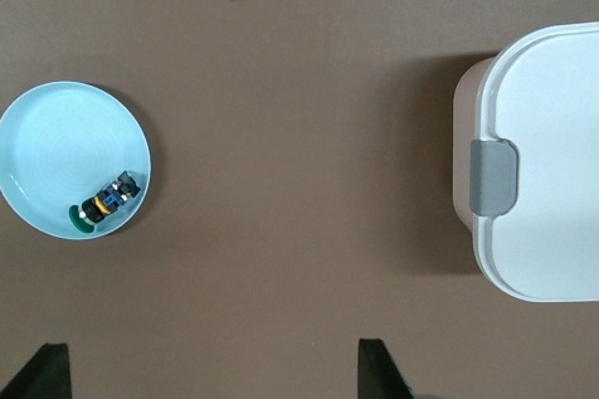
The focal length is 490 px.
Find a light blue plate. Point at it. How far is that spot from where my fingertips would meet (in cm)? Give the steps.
Where the fingertips would meet: pixel (217, 351), depth ≈ 16.4 cm
Light blue plate: pixel (66, 139), depth ≈ 56.7 cm
Forward = object depth − fingertip depth = 56.7 − 16.4 = 40.3 cm
Right of the fingertips ≈ -20.2 cm
Down from the fingertips ≈ -9.4 cm
Distance = √(forward² + right² + down²) = √(40.3² + (-20.2)² + (-9.4)²) = 46.0 cm
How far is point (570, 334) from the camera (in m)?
0.587
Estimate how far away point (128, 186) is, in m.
0.554
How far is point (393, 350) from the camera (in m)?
0.601
